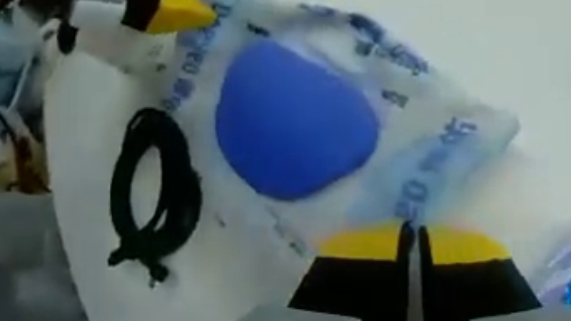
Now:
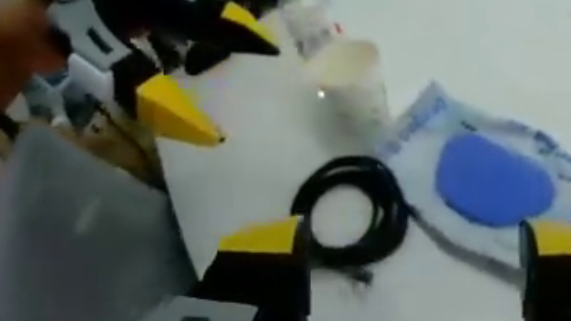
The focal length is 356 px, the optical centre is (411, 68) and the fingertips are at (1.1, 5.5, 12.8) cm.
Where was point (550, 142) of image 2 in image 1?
[373, 30]
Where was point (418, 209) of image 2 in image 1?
[200, 178]
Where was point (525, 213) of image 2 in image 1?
[331, 172]
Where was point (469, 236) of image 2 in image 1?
[246, 214]
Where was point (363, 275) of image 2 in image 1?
[159, 271]
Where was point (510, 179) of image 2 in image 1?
[311, 113]
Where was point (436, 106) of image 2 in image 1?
[216, 15]
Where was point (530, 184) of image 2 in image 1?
[340, 118]
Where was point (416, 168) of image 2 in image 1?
[200, 112]
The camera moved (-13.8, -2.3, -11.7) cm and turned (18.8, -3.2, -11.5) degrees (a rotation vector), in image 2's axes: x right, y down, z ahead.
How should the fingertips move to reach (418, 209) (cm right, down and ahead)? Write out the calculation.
In image 1: (200, 178)
Lens distortion: too large to triangulate
Depth ≈ 26.8 cm
Right of the camera ≈ 0.6 cm
Down from the camera ≈ 11.3 cm
From the fingertips = (right, down, depth) − fingertips = (0.6, 11.3, 26.8) − (1.1, 5.5, 12.8) = (-0.5, 5.8, 14.0) cm
Between the fingers? no
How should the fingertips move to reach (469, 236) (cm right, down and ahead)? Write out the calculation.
In image 1: (246, 214)
Lens distortion: too large to triangulate
Depth ≈ 24.0 cm
Right of the camera ≈ 4.4 cm
Down from the camera ≈ 12.4 cm
From the fingertips = (right, down, depth) − fingertips = (4.4, 12.4, 24.0) − (1.1, 5.5, 12.8) = (3.3, 6.9, 11.2) cm
Between the fingers? no
